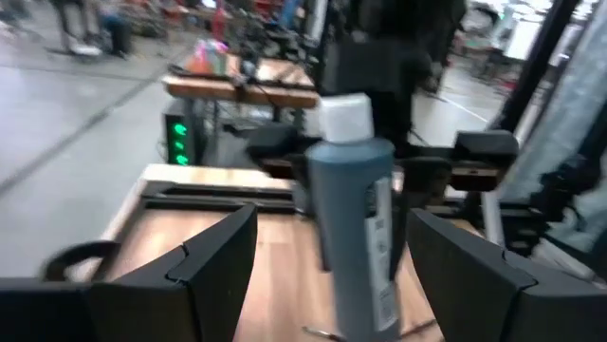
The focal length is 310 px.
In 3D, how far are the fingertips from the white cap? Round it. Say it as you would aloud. Eight centimetres.
